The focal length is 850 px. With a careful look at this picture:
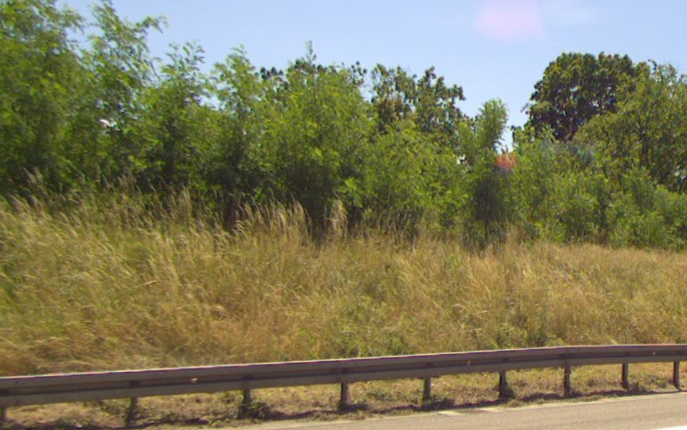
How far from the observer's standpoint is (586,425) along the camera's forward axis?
993cm

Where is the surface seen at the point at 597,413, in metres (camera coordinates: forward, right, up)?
(11.00, 3.39, -2.56)

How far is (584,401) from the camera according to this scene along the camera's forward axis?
12.4m

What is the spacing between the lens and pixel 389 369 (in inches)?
462

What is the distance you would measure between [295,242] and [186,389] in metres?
5.29

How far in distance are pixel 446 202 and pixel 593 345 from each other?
761cm

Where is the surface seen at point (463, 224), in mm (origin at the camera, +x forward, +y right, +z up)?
(21370, 3001, -215)

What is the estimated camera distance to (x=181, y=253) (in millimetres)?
14353

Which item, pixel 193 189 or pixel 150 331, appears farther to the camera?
pixel 193 189

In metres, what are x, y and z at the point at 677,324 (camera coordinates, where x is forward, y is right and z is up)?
(17.87, 7.34, -2.27)

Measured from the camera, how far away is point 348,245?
16473mm

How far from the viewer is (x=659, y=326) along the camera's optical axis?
1753 centimetres

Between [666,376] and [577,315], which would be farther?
[577,315]

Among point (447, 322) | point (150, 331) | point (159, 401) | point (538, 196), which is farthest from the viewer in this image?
point (538, 196)

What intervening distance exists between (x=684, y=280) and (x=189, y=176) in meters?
11.6

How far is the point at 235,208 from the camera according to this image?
55.7ft

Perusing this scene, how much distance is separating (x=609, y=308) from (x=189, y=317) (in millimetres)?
8894

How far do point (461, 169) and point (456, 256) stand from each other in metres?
4.88

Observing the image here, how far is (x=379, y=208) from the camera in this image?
1957 cm

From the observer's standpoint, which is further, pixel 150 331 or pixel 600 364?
pixel 600 364

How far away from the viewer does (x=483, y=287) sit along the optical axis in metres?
16.0

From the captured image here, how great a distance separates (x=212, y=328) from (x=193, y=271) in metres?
1.39

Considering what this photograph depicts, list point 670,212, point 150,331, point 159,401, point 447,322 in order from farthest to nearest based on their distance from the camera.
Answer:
point 670,212 > point 447,322 > point 150,331 > point 159,401
